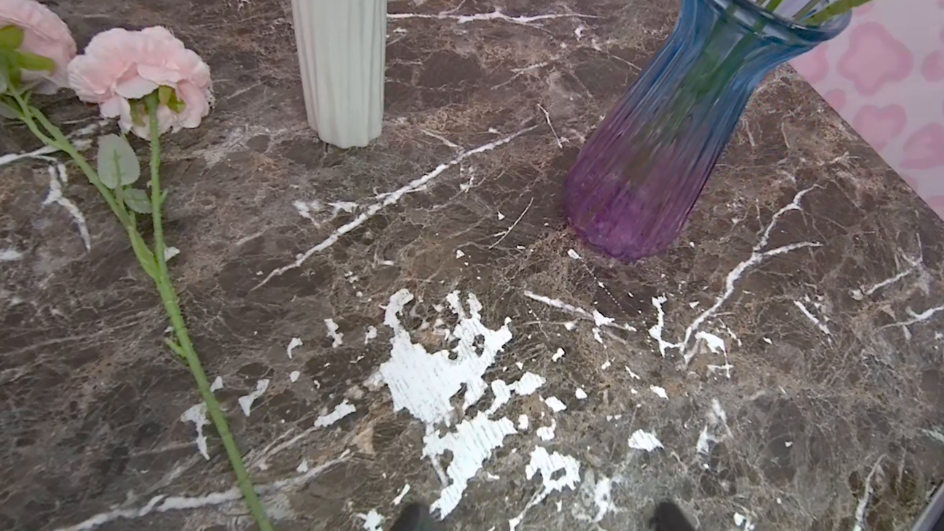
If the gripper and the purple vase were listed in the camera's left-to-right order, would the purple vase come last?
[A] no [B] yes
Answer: B
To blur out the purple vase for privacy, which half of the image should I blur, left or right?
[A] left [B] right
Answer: B
